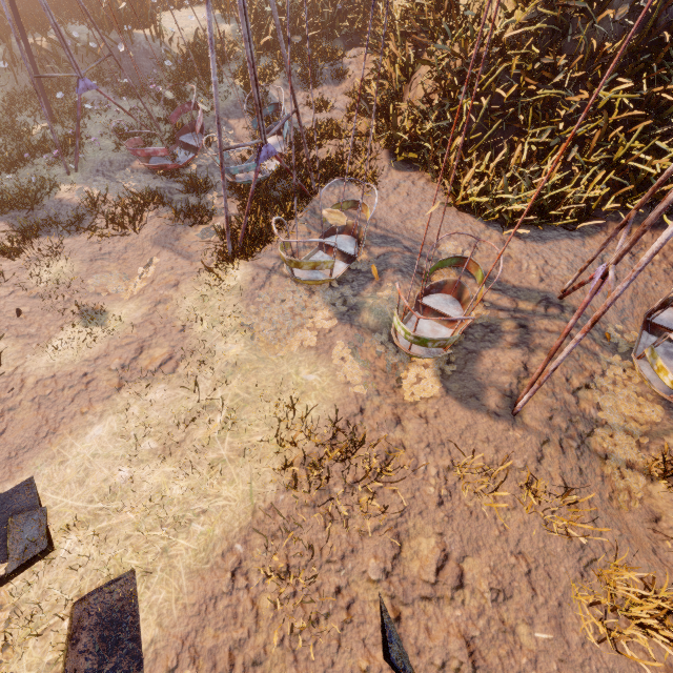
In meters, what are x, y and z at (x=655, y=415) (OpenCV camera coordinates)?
(5.29, 1.32, 5.57)

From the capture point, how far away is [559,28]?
7.59 meters

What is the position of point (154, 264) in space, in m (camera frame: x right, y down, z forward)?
(-4.03, -1.59, 7.43)

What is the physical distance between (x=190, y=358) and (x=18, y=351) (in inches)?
123

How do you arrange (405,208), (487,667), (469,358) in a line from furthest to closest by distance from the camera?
1. (405,208)
2. (469,358)
3. (487,667)

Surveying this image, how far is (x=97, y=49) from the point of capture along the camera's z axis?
13.2 m

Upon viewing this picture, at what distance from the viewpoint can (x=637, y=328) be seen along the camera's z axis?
22.3ft

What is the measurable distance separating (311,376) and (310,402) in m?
0.50

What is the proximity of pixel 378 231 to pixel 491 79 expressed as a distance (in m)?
4.46

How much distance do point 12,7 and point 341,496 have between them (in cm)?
1302

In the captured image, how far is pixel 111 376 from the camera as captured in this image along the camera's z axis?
5480 mm

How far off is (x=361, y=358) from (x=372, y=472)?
1942 mm

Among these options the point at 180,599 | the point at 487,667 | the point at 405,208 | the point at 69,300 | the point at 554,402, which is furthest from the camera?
the point at 405,208

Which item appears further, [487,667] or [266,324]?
[266,324]

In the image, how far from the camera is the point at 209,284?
6.61 metres

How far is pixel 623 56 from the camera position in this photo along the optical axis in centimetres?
682

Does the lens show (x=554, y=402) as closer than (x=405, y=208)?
Yes

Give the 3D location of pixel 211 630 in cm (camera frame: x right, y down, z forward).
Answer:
(-136, 320, 366)

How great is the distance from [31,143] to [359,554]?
13344mm

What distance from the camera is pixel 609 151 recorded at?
723 cm

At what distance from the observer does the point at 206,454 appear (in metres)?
4.76

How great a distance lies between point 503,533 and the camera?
13.8 ft
